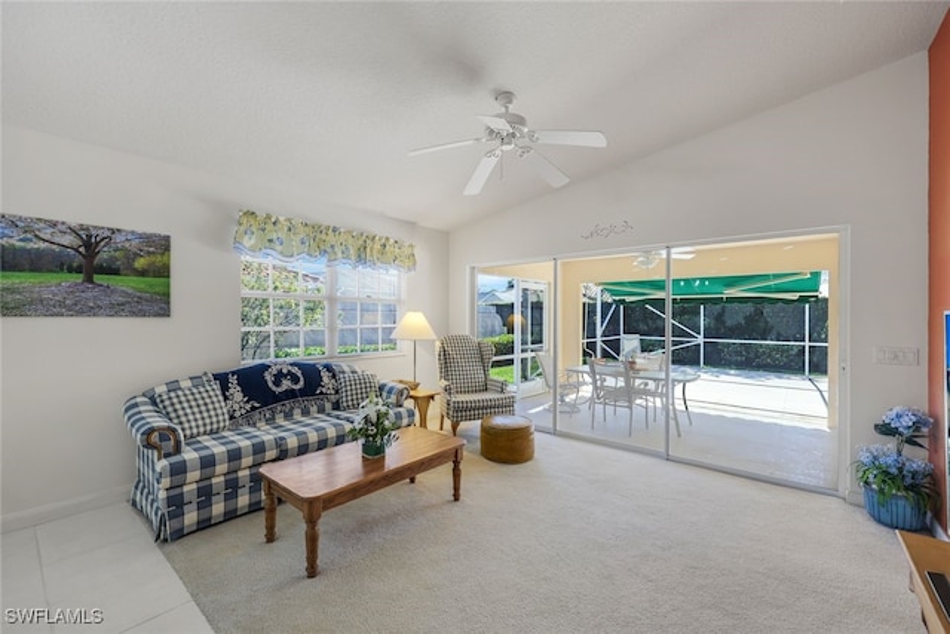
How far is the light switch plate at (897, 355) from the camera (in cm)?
277.1
